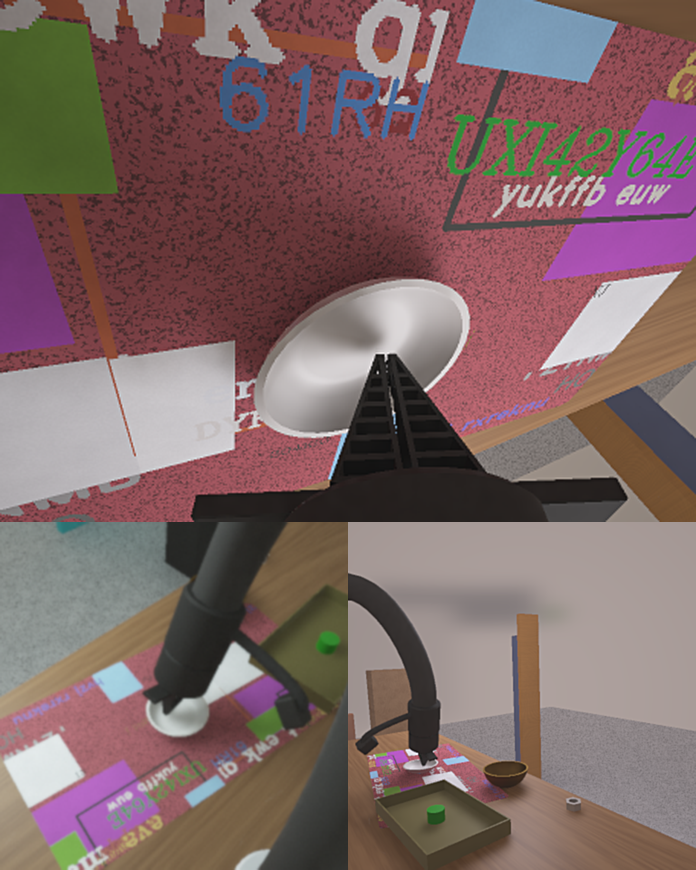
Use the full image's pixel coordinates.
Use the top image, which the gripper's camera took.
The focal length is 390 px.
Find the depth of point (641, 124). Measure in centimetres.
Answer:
13.8
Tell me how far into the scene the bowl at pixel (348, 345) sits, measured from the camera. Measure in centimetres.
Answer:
14.5
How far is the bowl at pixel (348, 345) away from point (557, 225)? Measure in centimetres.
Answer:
9.6
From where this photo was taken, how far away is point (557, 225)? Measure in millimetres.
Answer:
155
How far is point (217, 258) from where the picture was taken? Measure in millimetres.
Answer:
106
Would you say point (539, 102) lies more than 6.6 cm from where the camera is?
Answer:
yes
